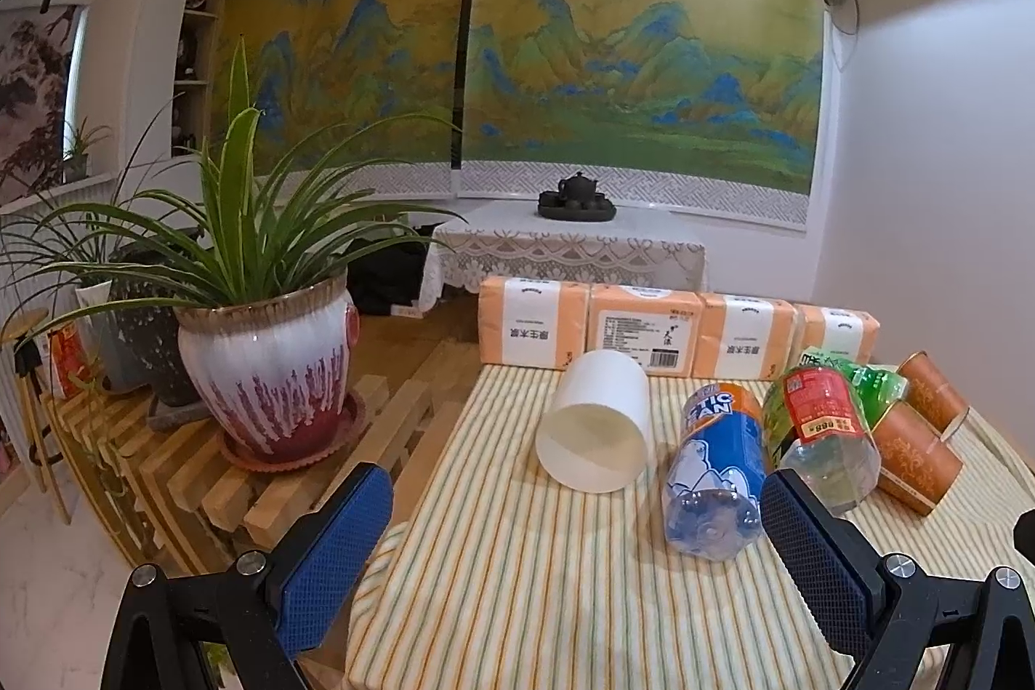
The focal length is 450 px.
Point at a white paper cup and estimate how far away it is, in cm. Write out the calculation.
Pixel: (593, 441)
Edge pixels: (552, 399), (652, 447)
Size in the image = √((652 - 552)² + (447 - 399)²) = 111 px
Actual size ≈ 7.3 cm
Depth = focal length · actual size / size in the image = 450 · 7.3 / 111 = 29.6 cm
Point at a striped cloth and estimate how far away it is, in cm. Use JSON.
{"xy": [532, 619], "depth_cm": 20.6}
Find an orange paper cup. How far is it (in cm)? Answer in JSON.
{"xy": [920, 467], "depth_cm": 26.0}
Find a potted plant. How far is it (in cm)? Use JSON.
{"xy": [262, 303], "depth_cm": 24.3}
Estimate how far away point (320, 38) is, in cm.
146.1
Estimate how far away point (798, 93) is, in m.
1.507
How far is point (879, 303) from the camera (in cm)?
131.3
